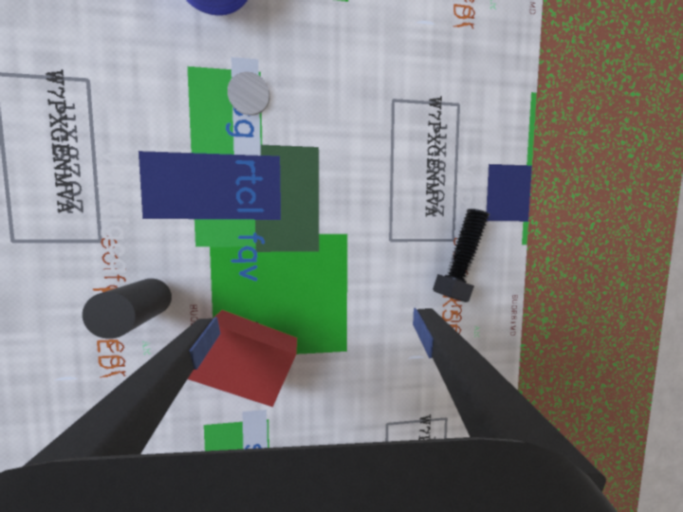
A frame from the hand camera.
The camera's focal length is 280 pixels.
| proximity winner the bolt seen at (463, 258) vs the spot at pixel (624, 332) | The bolt seen at (463, 258) |
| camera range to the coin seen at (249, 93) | 0.136 meters |
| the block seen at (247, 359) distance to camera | 0.129 meters |
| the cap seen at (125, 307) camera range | 0.110 meters |
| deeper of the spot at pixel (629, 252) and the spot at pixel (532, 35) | The spot at pixel (629, 252) |
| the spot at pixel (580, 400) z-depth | 0.185 meters |
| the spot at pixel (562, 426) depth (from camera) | 0.185 meters |
